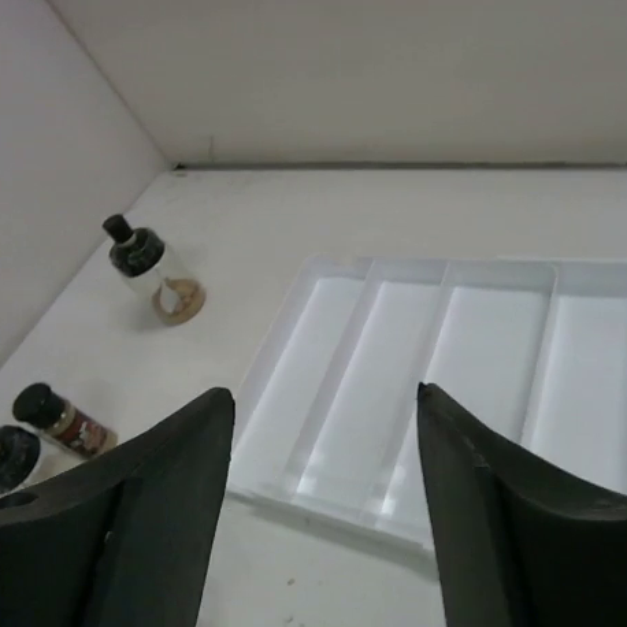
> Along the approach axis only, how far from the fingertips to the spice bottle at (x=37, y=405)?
Around 7.1 inches to go.
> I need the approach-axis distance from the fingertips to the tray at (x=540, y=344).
Still 8.2 inches.
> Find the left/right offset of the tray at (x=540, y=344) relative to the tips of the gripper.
7.0 inches right to line up with the tray at (x=540, y=344).
